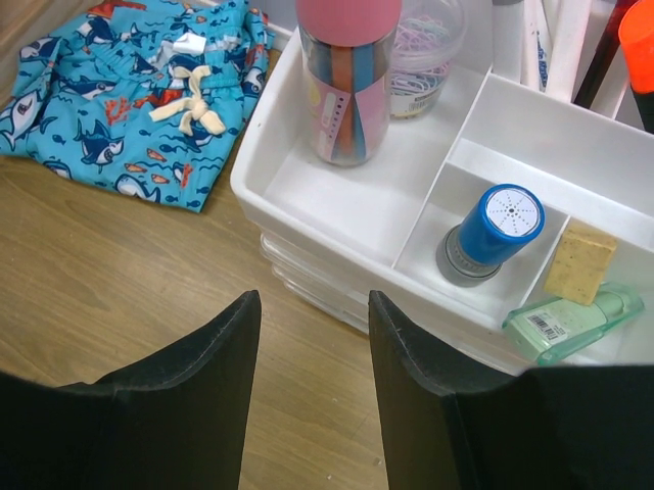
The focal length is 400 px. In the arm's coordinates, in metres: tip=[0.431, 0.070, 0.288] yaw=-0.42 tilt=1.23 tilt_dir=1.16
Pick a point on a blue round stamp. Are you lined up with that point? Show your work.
Blue round stamp: at (491, 230)
Going straight down, the gripper lands at: (332, 361)
Error right in the picture ≈ 0.072 m
Error up in the picture ≈ 0.030 m
Picture right, in the arm's axes = (cos(yaw), sin(yaw)) = (cos(-0.42), sin(-0.42)) = (0.913, -0.408)
Picture up, in the arm's axes = (-sin(yaw), cos(yaw)) = (0.408, 0.913)
Move = error right × picture right + error up × picture up = 0.072 × (0.913, -0.408) + 0.030 × (0.408, 0.913) = (0.078, -0.002) m
New position = tip + move = (0.431, 0.070) + (0.078, -0.002) = (0.509, 0.068) m
Distance to move = √(0.078² + (-0.002)²) = 0.078 m
Lined up (within 0.02 m)? 0.078 ≥ 0.02, so no
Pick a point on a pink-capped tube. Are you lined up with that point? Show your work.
Pink-capped tube: at (347, 92)
Going straight down, the gripper lands at: (332, 361)
Error right in the picture ≈ 0.015 m
Error up in the picture ≈ 0.098 m
Picture right, in the arm's axes = (cos(yaw), sin(yaw)) = (cos(-0.42), sin(-0.42)) = (0.913, -0.408)
Picture up, in the arm's axes = (-sin(yaw), cos(yaw)) = (0.408, 0.913)
Move = error right × picture right + error up × picture up = 0.015 × (0.913, -0.408) + 0.098 × (0.408, 0.913) = (0.054, 0.083) m
New position = tip + move = (0.431, 0.070) + (0.054, 0.083) = (0.485, 0.153) m
Distance to move = √(0.054² + 0.083²) = 0.099 m
Lined up (within 0.02 m)? 0.099 ≥ 0.02, so no
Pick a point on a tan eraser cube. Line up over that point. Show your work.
Tan eraser cube: at (580, 263)
Going straight down, the gripper lands at: (332, 361)
Error right in the picture ≈ 0.121 m
Error up in the picture ≈ 0.022 m
Picture right, in the arm's axes = (cos(yaw), sin(yaw)) = (cos(-0.42), sin(-0.42)) = (0.913, -0.408)
Picture up, in the arm's axes = (-sin(yaw), cos(yaw)) = (0.408, 0.913)
Move = error right × picture right + error up × picture up = 0.121 × (0.913, -0.408) + 0.022 × (0.408, 0.913) = (0.119, -0.029) m
New position = tip + move = (0.431, 0.070) + (0.119, -0.029) = (0.550, 0.041) m
Distance to move = √(0.119² + (-0.029)²) = 0.122 m
Lined up to begin with (within 0.02 m)? 0.122 ≥ 0.02, so no
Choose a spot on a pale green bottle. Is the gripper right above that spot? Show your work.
Pale green bottle: at (572, 316)
Going straight down, the gripper lands at: (332, 361)
Error right in the picture ≈ 0.116 m
Error up in the picture ≈ -0.001 m
Picture right, in the arm's axes = (cos(yaw), sin(yaw)) = (cos(-0.42), sin(-0.42)) = (0.913, -0.408)
Picture up, in the arm's axes = (-sin(yaw), cos(yaw)) = (0.408, 0.913)
Move = error right × picture right + error up × picture up = 0.116 × (0.913, -0.408) + (-0.001) × (0.408, 0.913) = (0.106, -0.048) m
New position = tip + move = (0.431, 0.070) + (0.106, -0.048) = (0.537, 0.022) m
Distance to move = √(0.106² + (-0.048)²) = 0.116 m
Lined up (within 0.02 m)? 0.116 ≥ 0.02, so no
